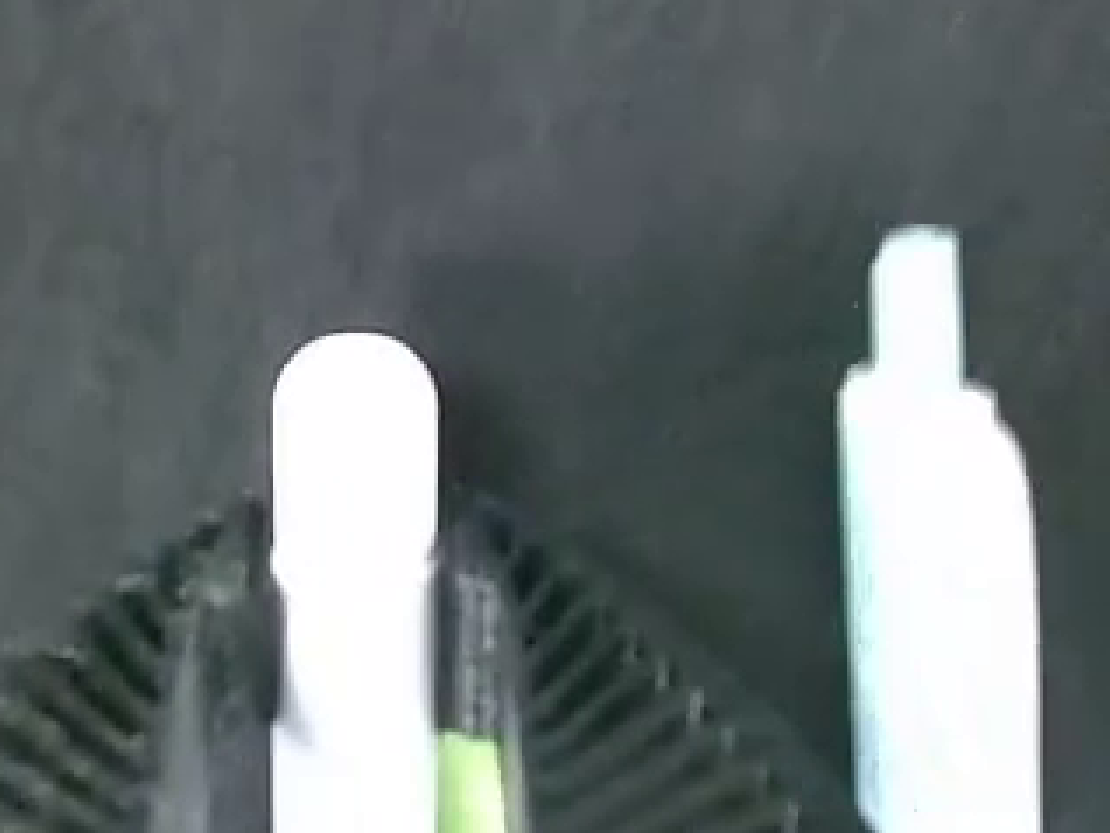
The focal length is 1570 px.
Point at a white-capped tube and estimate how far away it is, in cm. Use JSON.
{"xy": [351, 400], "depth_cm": 12.1}
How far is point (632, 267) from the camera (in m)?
0.123
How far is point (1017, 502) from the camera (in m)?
0.125
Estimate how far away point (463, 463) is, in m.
0.126
